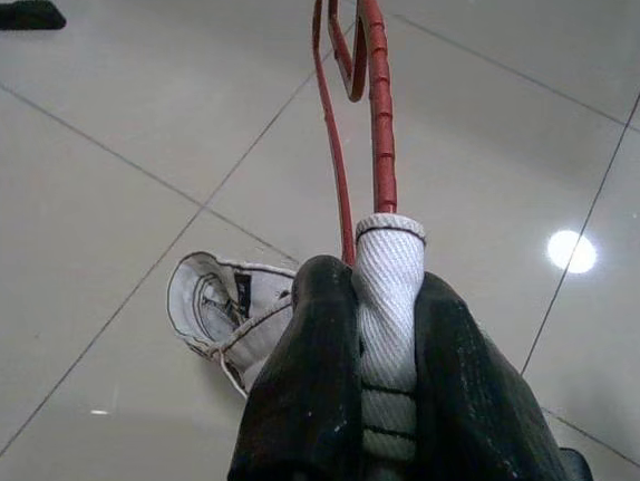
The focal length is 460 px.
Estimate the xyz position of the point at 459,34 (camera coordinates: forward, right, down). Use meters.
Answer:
(0.899, 0.283, -0.416)

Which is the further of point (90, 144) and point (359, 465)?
point (90, 144)

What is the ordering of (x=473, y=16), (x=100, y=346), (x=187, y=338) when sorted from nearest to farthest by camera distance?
(x=187, y=338) < (x=100, y=346) < (x=473, y=16)

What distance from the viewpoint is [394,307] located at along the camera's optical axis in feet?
0.242

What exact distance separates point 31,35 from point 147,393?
73.2cm

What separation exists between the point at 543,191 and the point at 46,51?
967mm

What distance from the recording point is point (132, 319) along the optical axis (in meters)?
0.699

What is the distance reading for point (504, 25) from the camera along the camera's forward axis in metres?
0.906

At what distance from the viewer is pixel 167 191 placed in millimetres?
784

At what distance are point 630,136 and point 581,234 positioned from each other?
0.777 feet

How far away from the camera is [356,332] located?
2.75 inches

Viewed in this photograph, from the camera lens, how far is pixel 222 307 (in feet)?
1.861

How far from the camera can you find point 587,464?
624mm

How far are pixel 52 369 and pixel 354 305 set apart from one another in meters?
0.741

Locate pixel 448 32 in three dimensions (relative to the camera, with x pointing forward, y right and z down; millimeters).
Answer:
(900, 260, -418)

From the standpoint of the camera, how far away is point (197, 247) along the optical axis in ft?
2.447

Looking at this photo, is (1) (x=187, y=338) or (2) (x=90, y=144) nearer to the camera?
(1) (x=187, y=338)

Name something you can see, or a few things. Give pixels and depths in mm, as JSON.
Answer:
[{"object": "white shoe", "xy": [219, 308], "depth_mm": 567}]
